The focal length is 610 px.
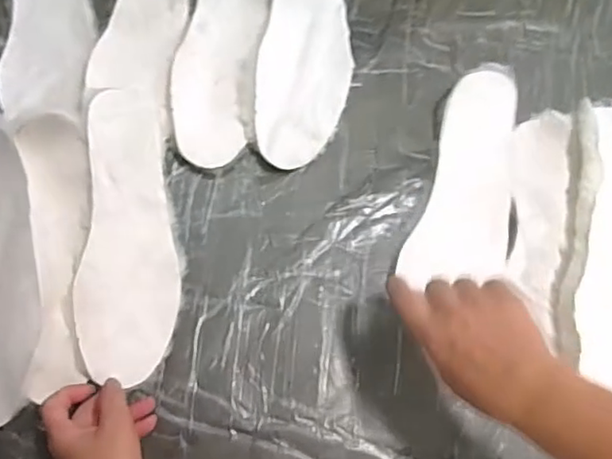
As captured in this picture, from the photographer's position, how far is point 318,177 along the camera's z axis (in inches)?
24.03

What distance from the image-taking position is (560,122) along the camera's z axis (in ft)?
2.040

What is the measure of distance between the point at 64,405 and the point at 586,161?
51.2 centimetres

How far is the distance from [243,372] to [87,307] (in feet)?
0.498

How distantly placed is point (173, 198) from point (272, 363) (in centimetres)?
18.4

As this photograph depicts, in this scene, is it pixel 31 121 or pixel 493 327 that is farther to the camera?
pixel 31 121

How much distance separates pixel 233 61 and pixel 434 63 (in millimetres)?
198

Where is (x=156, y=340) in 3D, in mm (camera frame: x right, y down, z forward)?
(-136, 101, 531)

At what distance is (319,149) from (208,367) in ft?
0.762

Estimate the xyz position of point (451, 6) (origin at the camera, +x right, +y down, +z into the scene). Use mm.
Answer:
(140, -213, 667)

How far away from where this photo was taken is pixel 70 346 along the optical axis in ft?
1.732

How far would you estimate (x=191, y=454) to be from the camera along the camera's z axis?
1.700ft

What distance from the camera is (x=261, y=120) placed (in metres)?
0.591

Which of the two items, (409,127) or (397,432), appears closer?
(397,432)

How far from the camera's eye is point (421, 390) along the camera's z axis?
0.556 metres

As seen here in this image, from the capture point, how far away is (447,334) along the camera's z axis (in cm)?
43.8

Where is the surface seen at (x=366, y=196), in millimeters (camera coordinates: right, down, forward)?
(55, -28, 608)

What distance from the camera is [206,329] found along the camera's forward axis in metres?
0.555

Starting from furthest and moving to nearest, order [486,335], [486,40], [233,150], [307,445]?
[486,40] > [233,150] > [307,445] > [486,335]

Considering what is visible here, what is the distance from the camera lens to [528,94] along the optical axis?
64.9cm

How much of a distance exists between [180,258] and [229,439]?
17.4 centimetres

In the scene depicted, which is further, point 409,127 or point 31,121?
point 409,127

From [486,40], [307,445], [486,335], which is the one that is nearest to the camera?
[486,335]
